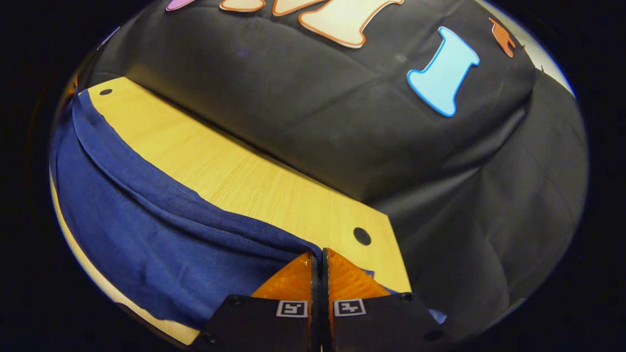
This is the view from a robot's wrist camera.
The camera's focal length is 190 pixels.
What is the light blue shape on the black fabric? A letter I
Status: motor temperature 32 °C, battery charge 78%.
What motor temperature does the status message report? 32 °C
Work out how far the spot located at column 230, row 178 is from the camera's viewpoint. 0.330 m.
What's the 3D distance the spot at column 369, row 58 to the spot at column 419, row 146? 0.279 m.
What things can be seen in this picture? Blue cloth, light wooden board, black fabric, colorful letters, gripper fingers with marker tags
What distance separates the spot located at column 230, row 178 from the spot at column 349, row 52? 0.373 m.
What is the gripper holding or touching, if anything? The edge of a dark blue cloth
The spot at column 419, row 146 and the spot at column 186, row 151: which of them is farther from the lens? The spot at column 419, row 146.
